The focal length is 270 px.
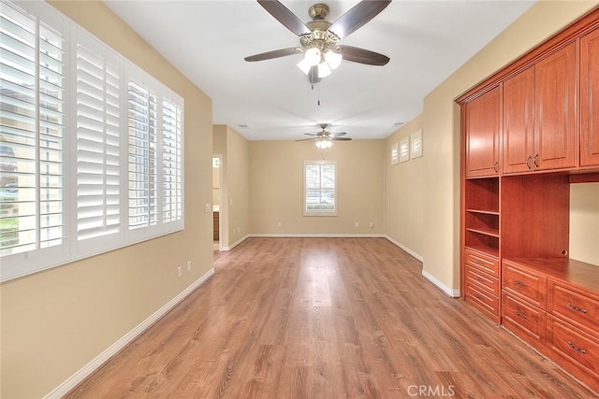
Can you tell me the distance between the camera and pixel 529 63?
2.37 metres

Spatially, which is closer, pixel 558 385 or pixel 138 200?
pixel 558 385

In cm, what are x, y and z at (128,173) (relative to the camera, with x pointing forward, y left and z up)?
(245, 154, 24)

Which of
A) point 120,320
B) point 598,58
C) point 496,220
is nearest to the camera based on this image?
point 598,58

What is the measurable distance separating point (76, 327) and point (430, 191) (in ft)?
14.0

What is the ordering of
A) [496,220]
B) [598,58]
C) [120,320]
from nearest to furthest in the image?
1. [598,58]
2. [120,320]
3. [496,220]

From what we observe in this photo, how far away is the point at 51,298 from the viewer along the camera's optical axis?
68.5 inches

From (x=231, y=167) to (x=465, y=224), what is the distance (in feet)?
15.9

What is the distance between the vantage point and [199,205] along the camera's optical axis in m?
3.98

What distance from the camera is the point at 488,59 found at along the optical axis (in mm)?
2779

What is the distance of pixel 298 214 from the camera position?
26.4 ft

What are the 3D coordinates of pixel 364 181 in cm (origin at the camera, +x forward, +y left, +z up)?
(798, -191, 52)

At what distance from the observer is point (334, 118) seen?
5.46 meters

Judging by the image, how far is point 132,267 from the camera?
8.24ft

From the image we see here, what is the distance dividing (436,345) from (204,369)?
1.96 meters

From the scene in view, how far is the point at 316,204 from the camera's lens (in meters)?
8.04

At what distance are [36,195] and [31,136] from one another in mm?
343

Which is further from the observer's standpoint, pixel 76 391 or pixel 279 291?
pixel 279 291

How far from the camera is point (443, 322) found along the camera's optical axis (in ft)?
9.21

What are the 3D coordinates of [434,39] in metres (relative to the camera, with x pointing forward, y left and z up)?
(2.65, -1.32, 1.57)

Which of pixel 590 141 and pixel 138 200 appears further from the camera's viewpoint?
pixel 138 200

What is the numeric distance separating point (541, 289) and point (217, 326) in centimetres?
293

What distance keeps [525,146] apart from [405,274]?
106 inches
